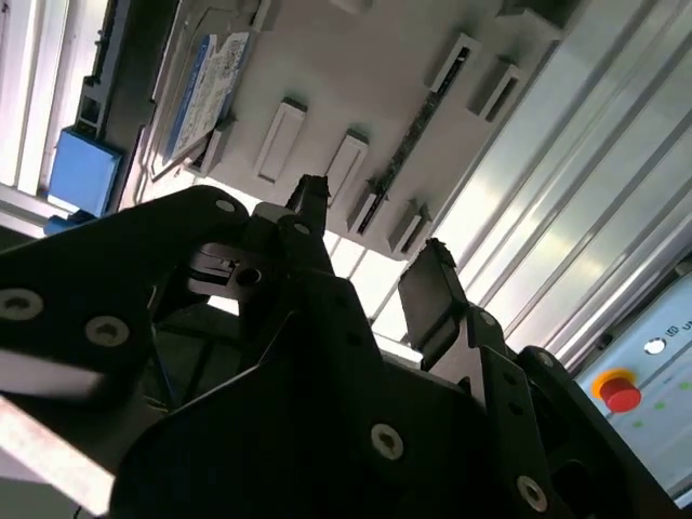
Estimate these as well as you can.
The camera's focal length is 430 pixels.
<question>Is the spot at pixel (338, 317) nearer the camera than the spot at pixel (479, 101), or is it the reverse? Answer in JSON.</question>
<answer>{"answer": "spot at pixel (338, 317)"}</answer>
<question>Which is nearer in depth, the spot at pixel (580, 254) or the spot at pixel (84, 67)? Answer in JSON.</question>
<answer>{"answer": "spot at pixel (84, 67)"}</answer>
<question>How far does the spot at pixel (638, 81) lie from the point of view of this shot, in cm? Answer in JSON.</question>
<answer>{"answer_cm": 28.9}</answer>
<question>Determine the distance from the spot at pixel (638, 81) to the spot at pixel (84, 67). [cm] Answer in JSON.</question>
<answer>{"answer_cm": 37.2}</answer>
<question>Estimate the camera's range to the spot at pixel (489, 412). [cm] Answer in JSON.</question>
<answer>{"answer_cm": 8.1}</answer>
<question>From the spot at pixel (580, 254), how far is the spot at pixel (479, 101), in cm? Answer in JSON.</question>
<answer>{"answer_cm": 16.2}</answer>
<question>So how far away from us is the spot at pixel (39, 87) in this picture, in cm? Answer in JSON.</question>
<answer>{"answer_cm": 28.6}</answer>
